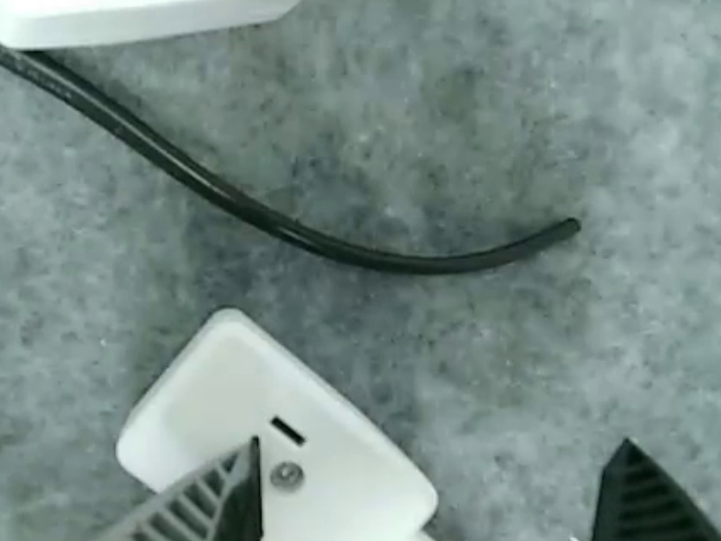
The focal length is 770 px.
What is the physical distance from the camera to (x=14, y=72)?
124mm

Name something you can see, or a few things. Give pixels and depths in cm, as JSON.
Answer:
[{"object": "white socket", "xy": [305, 482], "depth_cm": 12.0}]

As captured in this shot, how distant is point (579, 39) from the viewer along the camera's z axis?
148 mm

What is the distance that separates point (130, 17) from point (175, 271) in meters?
0.042

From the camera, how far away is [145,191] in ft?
0.427

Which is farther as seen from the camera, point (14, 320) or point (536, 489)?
point (536, 489)

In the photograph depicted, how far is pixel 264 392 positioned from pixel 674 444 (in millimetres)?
93

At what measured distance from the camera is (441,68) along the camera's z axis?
14.2 centimetres

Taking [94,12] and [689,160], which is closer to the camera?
[94,12]

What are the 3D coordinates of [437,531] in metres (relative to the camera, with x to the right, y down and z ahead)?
(0.015, 0.051, 0.149)

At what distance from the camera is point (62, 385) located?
5.09 inches

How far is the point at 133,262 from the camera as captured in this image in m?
0.131

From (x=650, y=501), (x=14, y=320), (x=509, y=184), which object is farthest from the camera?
(x=509, y=184)

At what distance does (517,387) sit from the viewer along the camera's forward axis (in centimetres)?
15.1

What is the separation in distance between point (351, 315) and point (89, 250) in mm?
47

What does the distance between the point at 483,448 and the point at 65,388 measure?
79mm

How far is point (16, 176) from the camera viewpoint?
4.93 inches

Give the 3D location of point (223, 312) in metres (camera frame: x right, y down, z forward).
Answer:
(-0.022, 0.007, 0.123)
